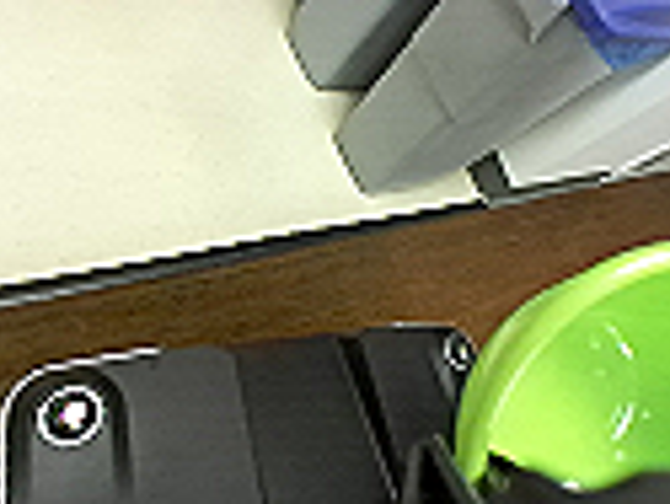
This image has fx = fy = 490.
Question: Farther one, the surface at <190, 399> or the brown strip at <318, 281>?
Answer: brown strip at <318, 281>

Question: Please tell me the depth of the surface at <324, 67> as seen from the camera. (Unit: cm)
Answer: 110.0

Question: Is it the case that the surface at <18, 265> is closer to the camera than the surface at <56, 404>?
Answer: No.

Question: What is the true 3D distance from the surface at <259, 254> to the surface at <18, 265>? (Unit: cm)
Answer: 39.0

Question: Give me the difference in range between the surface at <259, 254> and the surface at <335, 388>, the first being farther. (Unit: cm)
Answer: 28.0

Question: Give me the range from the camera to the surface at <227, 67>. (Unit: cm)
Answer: 103.2

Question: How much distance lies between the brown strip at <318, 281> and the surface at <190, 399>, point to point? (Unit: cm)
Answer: 45.9

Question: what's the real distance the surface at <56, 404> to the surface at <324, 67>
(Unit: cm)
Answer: 86.7

